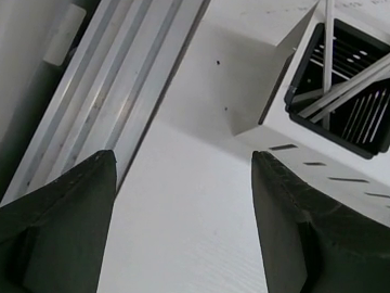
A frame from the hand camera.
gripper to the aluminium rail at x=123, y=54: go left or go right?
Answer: left
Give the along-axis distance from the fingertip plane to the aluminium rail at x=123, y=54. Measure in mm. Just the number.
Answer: 256
